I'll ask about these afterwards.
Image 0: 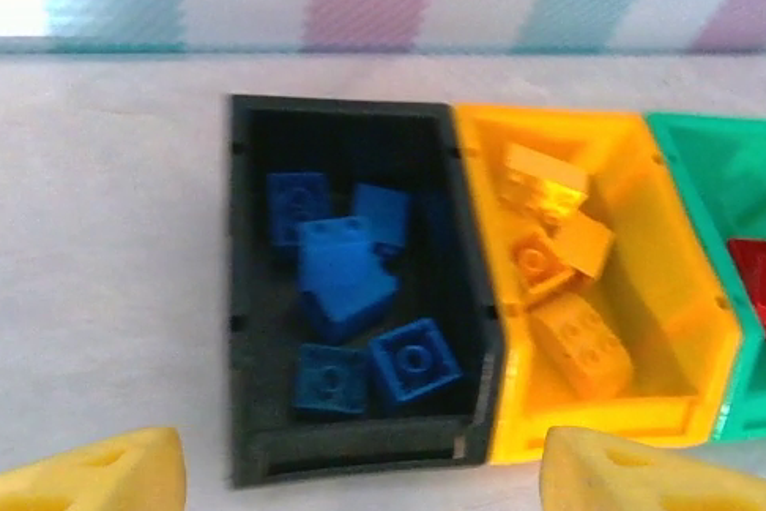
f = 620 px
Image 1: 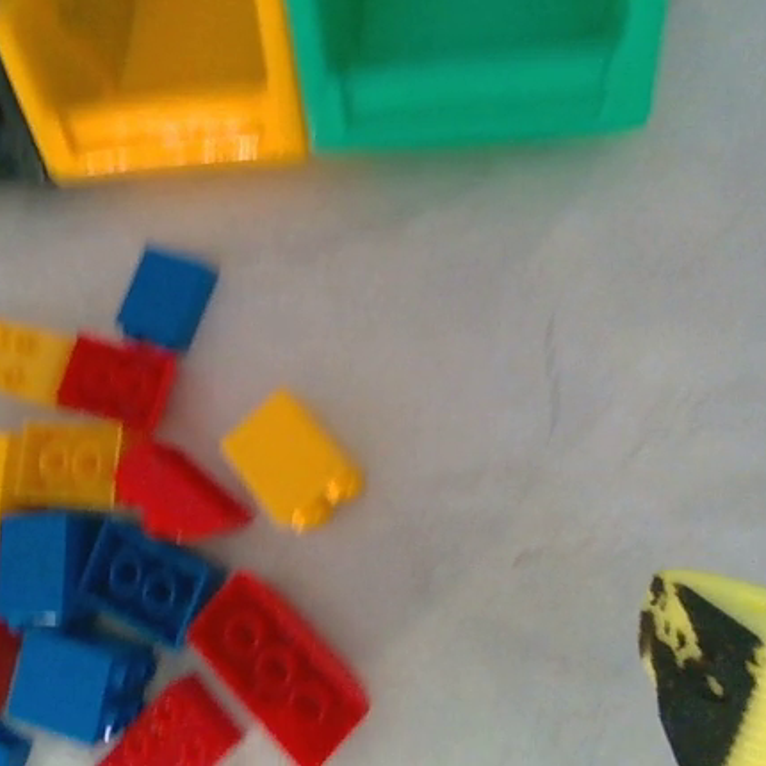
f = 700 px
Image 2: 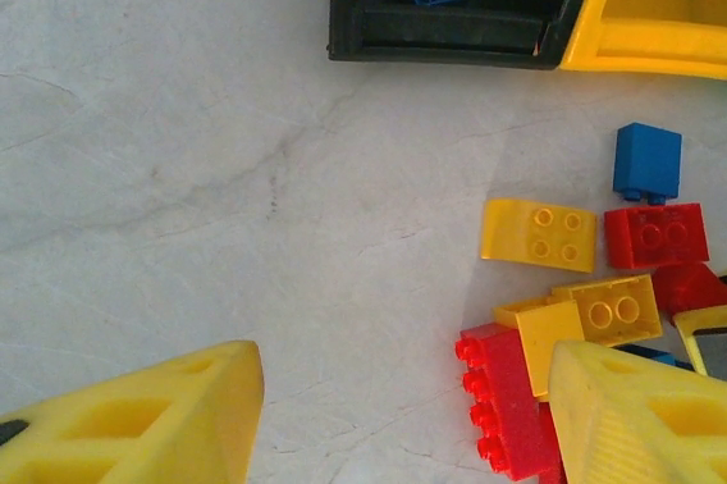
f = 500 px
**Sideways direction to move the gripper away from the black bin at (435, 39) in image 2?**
Left

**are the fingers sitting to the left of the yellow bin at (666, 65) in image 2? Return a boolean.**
True

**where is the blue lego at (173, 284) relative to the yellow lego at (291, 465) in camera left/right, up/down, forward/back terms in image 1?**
4.9 centimeters to the left, 6.8 centimeters up and 5.1 centimeters forward

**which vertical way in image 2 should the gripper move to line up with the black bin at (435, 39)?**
Up

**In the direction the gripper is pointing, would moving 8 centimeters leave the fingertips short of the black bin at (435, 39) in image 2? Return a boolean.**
True

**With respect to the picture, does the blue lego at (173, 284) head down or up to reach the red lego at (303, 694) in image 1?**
Down

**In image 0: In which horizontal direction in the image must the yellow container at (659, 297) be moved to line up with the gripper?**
Left

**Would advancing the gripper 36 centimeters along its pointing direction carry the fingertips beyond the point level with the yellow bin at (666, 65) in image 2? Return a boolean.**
True

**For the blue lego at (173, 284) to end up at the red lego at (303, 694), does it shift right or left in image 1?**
Right

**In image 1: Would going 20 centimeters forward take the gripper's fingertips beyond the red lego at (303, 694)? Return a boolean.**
True

